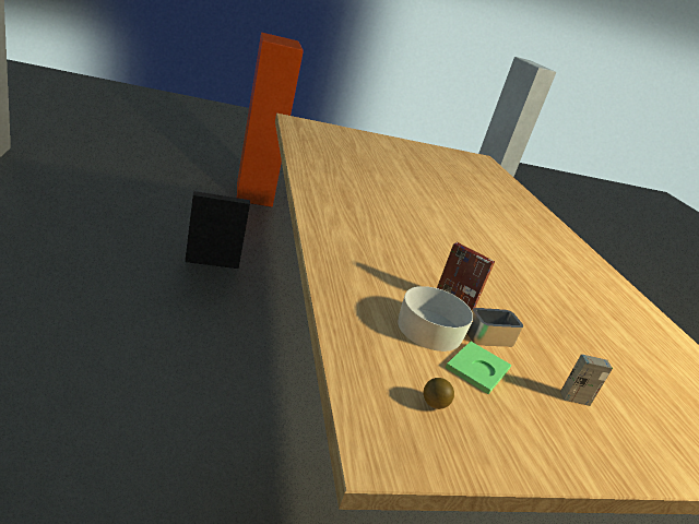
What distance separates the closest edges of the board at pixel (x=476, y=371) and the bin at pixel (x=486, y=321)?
14 mm
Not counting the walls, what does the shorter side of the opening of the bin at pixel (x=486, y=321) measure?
37 mm
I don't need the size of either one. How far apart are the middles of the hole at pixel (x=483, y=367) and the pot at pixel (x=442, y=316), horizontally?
108 mm
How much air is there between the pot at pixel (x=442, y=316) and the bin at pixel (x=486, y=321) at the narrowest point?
11 mm
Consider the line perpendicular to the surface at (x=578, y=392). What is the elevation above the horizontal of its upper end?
0 degrees
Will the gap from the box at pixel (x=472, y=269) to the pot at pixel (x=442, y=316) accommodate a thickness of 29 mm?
yes
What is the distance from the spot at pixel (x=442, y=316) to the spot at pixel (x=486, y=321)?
72 mm
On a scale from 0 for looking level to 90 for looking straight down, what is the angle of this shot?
28 degrees
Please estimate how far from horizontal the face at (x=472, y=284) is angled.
90 degrees
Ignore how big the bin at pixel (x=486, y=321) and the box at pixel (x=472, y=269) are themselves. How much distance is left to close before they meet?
34 mm
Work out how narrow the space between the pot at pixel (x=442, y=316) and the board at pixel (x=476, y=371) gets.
8 mm
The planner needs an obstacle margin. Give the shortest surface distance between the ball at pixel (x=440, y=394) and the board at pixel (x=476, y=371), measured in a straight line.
65 mm
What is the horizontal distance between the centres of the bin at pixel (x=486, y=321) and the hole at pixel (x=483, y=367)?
106 mm
